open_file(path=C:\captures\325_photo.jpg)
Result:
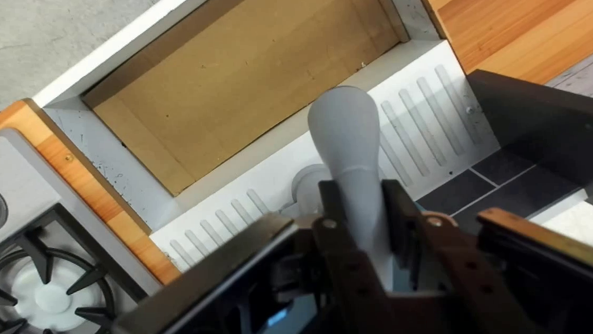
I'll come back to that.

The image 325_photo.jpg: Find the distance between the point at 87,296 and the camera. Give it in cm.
Somewhere near 35.2 cm.

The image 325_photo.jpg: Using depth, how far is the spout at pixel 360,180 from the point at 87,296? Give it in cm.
Somewhere around 30.9 cm.

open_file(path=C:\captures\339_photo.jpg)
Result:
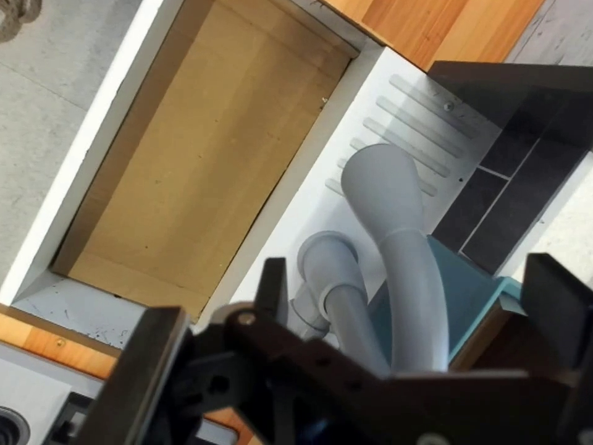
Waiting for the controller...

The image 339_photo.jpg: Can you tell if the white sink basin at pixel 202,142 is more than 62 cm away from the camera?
Nope

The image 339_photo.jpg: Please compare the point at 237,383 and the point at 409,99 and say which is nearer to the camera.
Closer: the point at 237,383

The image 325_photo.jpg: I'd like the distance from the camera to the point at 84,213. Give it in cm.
The depth is 34.6 cm.

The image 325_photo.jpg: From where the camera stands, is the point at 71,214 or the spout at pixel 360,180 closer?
The spout at pixel 360,180 is nearer.

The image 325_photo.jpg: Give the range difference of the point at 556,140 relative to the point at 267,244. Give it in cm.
Something like 15.3 cm.

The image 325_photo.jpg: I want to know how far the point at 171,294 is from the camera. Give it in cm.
Close to 9.3 cm.

